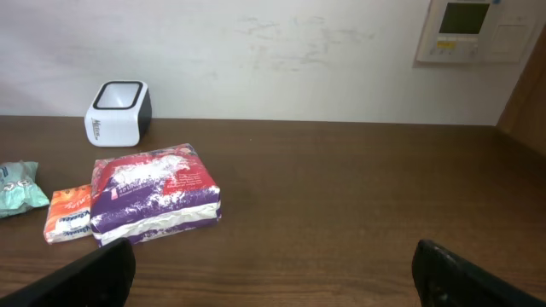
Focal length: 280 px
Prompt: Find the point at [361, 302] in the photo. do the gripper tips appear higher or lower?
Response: higher

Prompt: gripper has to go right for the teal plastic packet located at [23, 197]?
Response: no

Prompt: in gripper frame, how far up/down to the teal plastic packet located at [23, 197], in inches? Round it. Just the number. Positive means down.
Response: 4

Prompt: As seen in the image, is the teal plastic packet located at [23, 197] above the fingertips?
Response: yes

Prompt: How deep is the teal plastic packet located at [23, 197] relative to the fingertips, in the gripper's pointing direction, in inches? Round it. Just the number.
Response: 7

